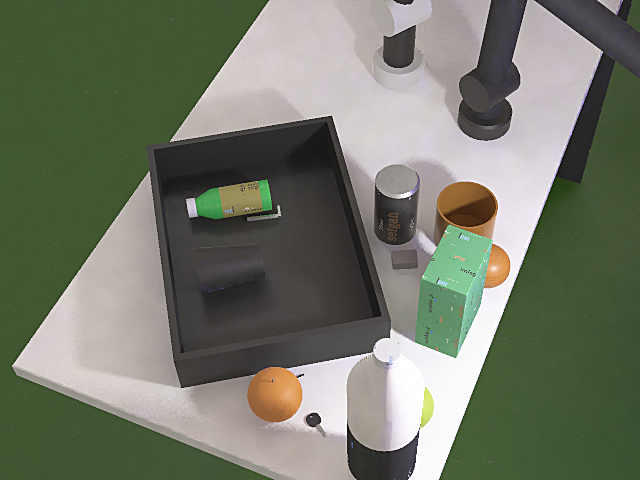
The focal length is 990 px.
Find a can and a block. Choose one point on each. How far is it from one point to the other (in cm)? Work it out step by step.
Can: at (396, 204), depth ~ 144.7 cm
Block: at (404, 259), depth ~ 149.7 cm
Gap across the image ~ 8.3 cm
Depth gap = 149.7 - 144.7 = 5.0 cm
Distance = sqrt(gap across the image**2 + depth gap**2) = sqrt(8.3**2 + 5.0**2) = 9.7 cm
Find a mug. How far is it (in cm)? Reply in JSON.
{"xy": [466, 209], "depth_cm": 154.9}
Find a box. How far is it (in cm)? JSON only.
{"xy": [452, 290], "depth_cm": 128.5}
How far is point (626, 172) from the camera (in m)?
2.526
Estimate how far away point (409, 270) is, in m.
1.503
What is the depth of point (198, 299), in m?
1.477
